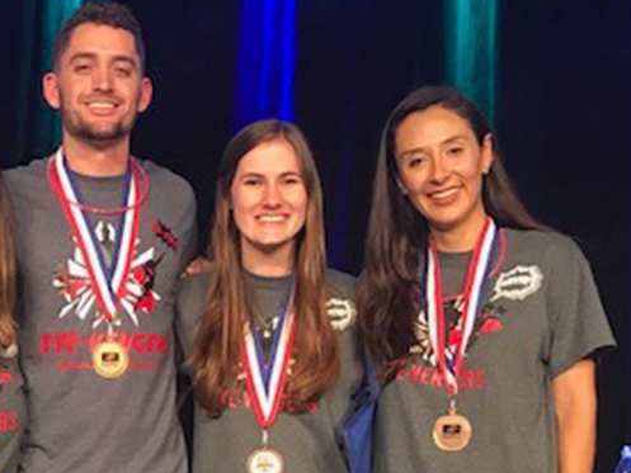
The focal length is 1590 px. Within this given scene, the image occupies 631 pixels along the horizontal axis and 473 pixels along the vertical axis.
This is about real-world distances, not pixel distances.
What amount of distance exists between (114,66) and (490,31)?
1.91 metres

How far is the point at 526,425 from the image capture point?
3.60 meters

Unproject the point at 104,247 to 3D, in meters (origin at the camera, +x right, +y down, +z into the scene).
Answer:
(-0.50, 0.03, 3.73)

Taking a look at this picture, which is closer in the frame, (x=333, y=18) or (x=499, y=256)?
(x=499, y=256)

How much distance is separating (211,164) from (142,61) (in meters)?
1.39

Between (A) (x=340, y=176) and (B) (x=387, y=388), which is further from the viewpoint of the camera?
(A) (x=340, y=176)

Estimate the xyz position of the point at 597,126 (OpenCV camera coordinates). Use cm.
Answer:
(94, -37, 537)

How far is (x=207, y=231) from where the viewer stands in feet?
16.9

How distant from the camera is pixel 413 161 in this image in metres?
3.74

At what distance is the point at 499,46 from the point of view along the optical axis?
5391 mm

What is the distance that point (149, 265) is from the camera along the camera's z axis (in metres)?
3.79

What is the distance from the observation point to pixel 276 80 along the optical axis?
534 cm

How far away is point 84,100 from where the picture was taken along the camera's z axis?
3807 millimetres

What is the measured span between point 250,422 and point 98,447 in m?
0.35

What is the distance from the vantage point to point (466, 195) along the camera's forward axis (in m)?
3.71

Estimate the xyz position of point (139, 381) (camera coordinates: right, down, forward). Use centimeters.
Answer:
(-40, 33, 361)

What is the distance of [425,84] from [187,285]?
177 centimetres

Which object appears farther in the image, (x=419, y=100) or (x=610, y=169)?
(x=610, y=169)

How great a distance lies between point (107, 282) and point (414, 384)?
29.4 inches

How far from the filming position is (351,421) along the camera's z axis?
368 centimetres

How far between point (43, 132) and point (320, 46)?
977mm
